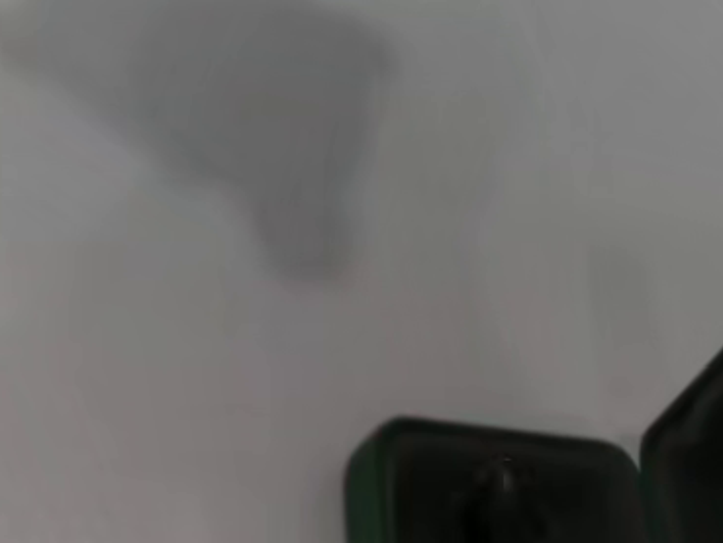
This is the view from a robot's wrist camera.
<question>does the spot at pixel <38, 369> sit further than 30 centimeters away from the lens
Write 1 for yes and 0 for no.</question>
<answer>0</answer>
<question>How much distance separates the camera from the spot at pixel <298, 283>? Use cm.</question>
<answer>23.4 centimeters</answer>
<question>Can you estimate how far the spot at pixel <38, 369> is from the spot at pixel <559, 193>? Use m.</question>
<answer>0.133 meters</answer>
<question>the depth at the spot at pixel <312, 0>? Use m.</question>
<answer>0.271 meters</answer>
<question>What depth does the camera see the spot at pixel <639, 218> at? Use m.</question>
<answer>0.290 meters</answer>
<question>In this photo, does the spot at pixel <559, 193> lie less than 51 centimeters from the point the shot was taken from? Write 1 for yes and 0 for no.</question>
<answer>1</answer>
